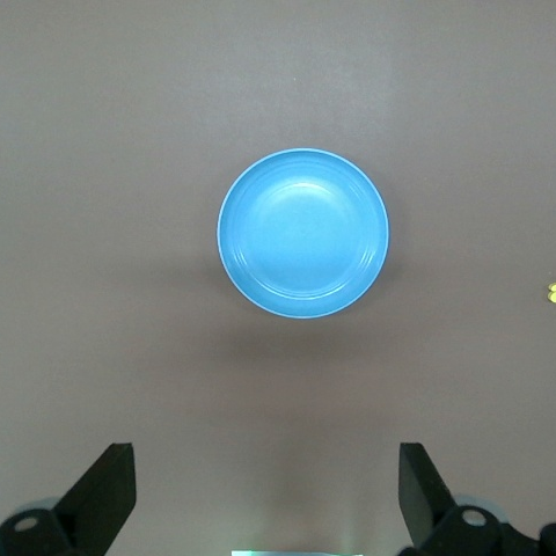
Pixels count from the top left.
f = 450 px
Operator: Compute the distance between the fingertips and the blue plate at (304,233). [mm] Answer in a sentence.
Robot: The blue plate at (304,233) lies roughly 389mm from the fingertips.
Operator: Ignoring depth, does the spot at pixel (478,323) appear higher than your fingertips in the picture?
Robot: Yes.
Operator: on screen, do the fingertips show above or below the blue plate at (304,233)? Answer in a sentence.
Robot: In the image, the fingertips are below the blue plate at (304,233).
